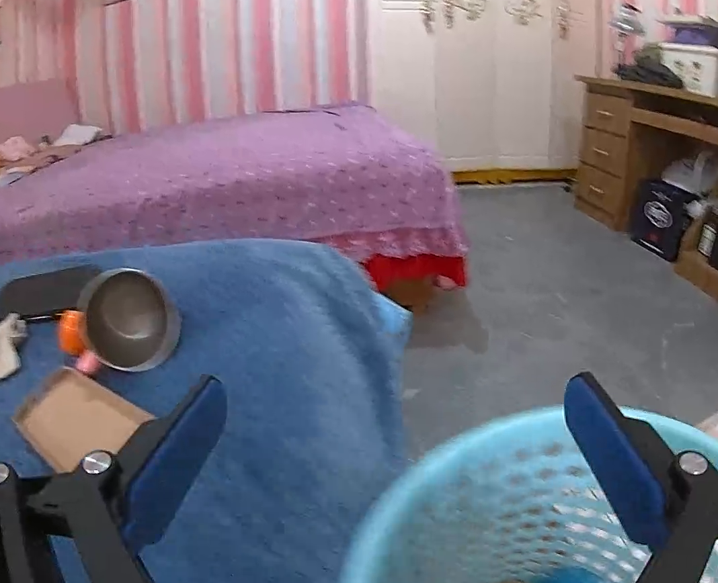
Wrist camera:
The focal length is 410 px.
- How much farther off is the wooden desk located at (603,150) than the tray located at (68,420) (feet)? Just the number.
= 4.8
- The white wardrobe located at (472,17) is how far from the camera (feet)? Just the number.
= 6.5
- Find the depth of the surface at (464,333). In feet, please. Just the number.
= 3.8
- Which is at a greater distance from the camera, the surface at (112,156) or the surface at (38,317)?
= surface at (112,156)
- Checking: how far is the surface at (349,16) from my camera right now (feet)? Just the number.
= 7.9
